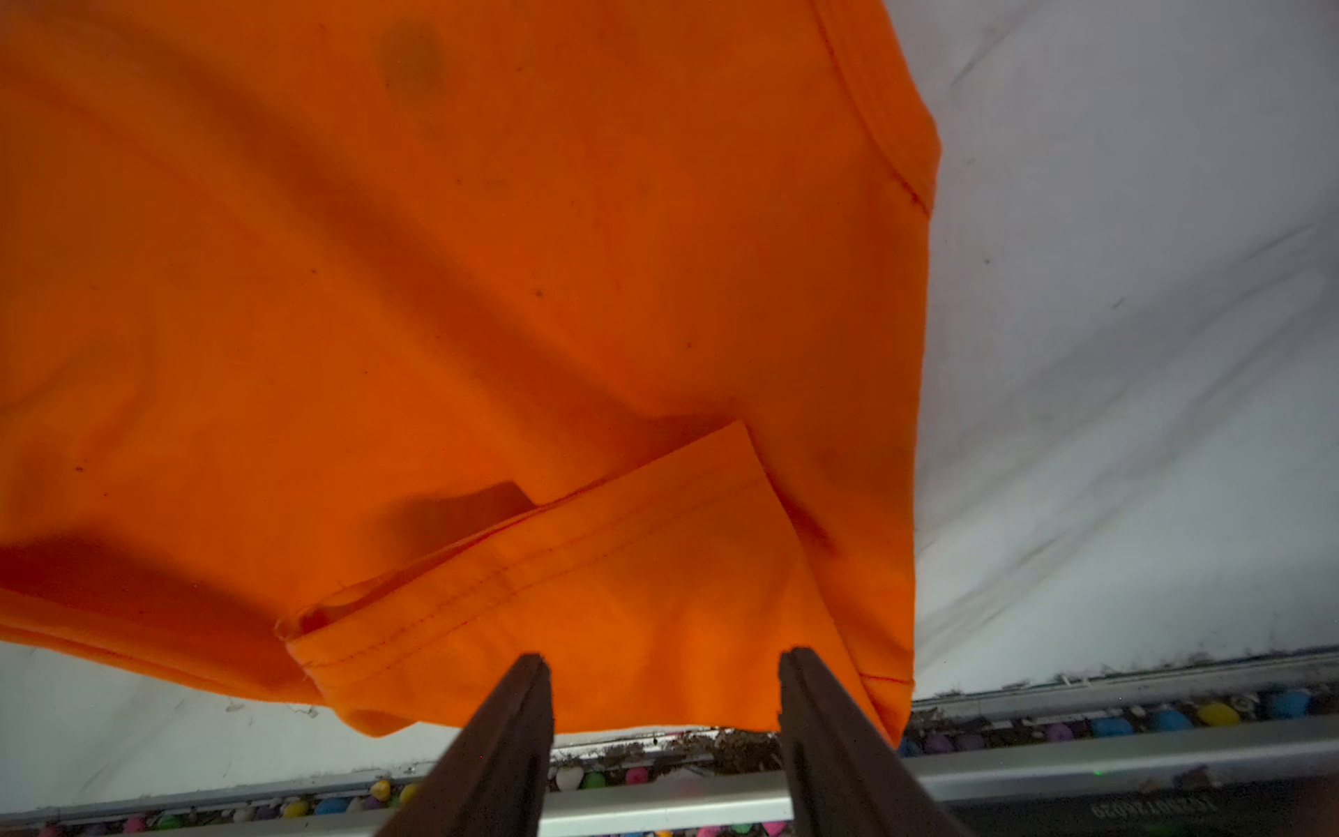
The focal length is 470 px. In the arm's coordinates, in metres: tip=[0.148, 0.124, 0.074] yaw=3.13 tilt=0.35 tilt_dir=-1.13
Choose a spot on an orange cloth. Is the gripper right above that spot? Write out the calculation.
Orange cloth: pixel (462, 291)
Going straight down, the gripper lands at: (690, 562)
Offset right in the picture ~ -0.071 m
Offset up in the picture ~ 0.075 m
Picture right, in the arm's axes = (cos(yaw), sin(yaw)) = (cos(3.13), sin(3.13)) = (-1.000, 0.012)
Picture up, in the arm's axes = (-sin(yaw), cos(yaw)) = (-0.012, -1.000)
Move = offset right * picture right + offset up * picture up = -0.071 * (-1.000, 0.012) + 0.075 * (-0.012, -1.000) = (0.070, -0.076) m
Goal = tip + move = (0.148, 0.124) + (0.070, -0.076) = (0.218, 0.048) m
Distance to move = sqrt(0.070**2 + (-0.076)**2) = 0.103 m
Lined up (within 0.02 m)? 0.103 >= 0.02, so no
